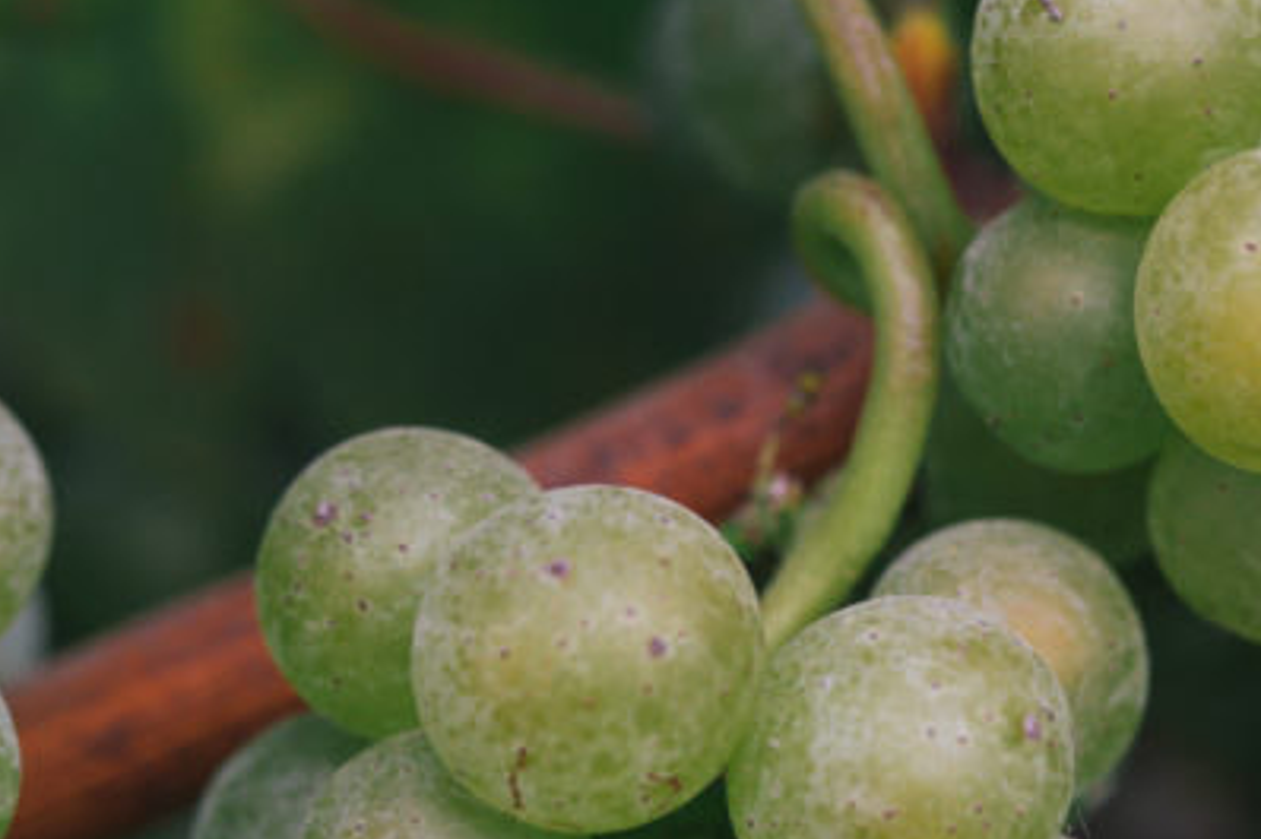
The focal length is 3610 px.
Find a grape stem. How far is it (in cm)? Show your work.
Pixel: (891, 400)
Opposite edges: (828, 609), (879, 185)
Span in pixels = sqrt((879 - 828)^2 + (609 - 185)^2) = 427 px
True span: about 1.9 cm
Distance = focal length * true span / span in pixels = 3610 * 1.9 / 427 = 16.1 cm
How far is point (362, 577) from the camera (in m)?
0.151
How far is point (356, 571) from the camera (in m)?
0.151
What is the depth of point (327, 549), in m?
0.152
